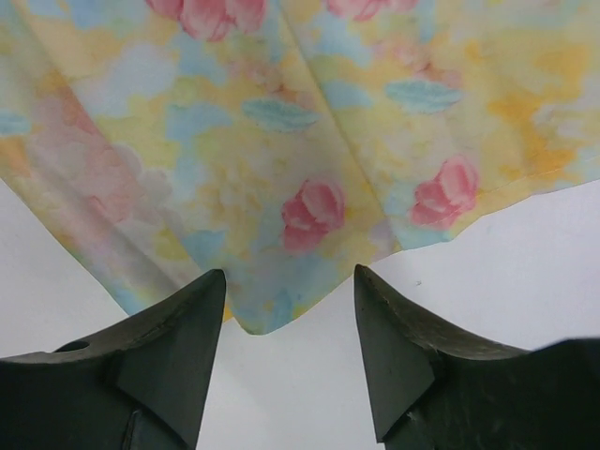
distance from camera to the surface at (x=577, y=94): 131 millimetres
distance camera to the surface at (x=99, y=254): 155 millimetres
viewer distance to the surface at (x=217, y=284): 136 millimetres
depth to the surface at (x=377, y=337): 103 millimetres
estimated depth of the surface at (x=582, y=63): 126 millimetres
